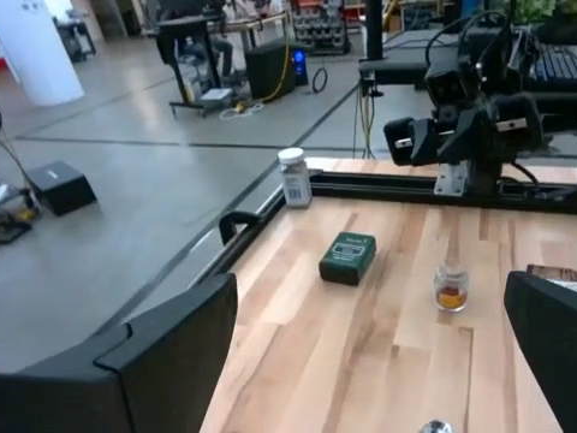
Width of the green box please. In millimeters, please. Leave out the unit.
62
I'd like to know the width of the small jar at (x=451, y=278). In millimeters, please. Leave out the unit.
40
